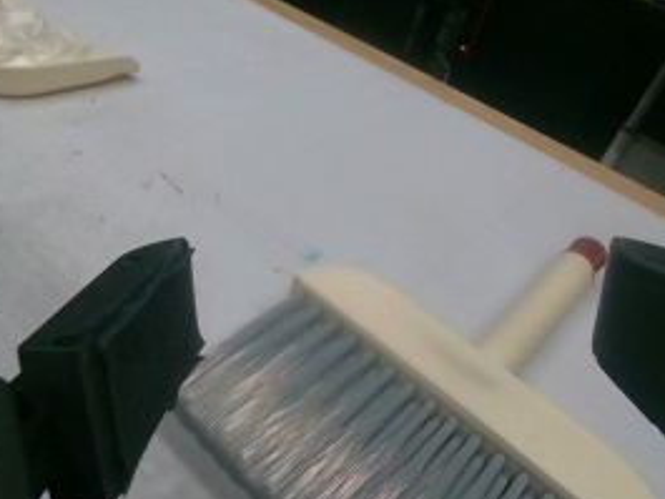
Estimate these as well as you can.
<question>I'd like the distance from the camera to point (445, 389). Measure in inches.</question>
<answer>I'd say 7.9 inches.</answer>
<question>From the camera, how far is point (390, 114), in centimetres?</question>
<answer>Maybe 43.7 centimetres.</answer>
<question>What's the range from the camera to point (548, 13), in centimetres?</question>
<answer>The camera is 170.4 centimetres from point (548, 13).</answer>
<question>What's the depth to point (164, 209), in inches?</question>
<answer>Maybe 10.7 inches.</answer>
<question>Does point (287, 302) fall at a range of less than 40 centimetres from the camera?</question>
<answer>yep</answer>
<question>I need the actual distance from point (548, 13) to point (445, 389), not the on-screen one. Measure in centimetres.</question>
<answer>Somewhere around 182.2 centimetres.</answer>
